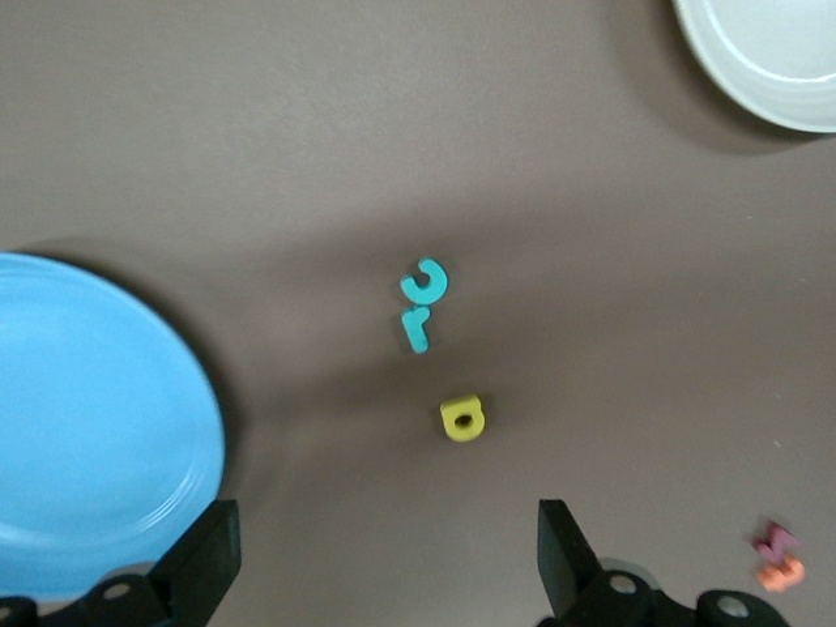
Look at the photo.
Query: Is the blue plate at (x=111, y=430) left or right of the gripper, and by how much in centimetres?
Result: 16.3 centimeters to the left.
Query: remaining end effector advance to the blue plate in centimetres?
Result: 11.5 centimeters.
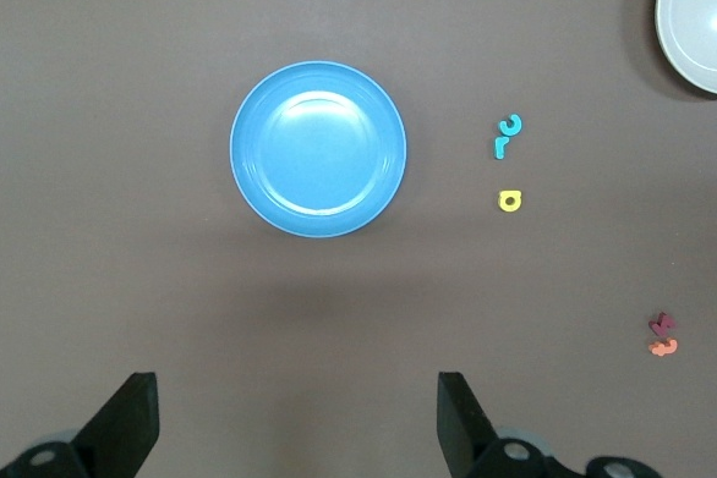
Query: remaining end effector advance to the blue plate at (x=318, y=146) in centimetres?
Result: 39.2 centimeters.
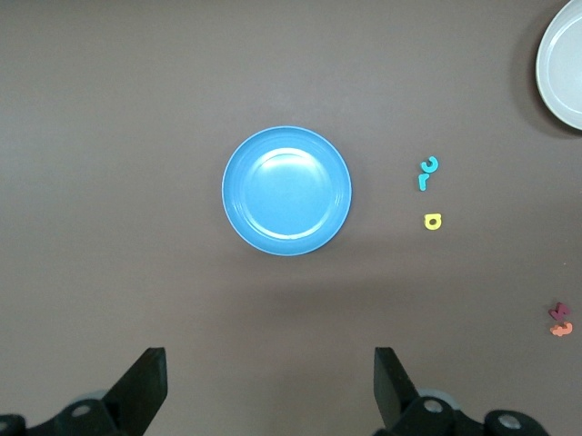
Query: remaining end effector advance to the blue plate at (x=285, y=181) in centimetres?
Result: 39.6 centimeters.
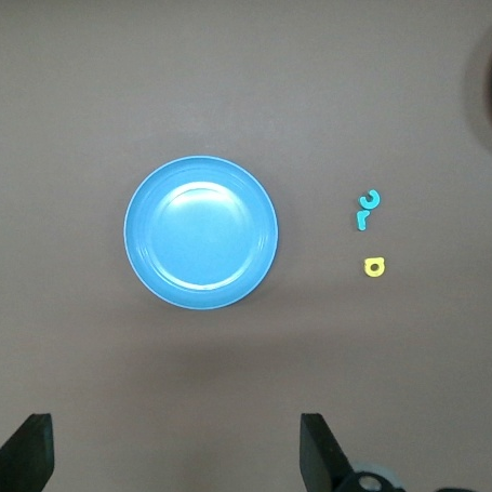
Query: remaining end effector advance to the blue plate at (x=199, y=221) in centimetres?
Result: 39.7 centimeters.
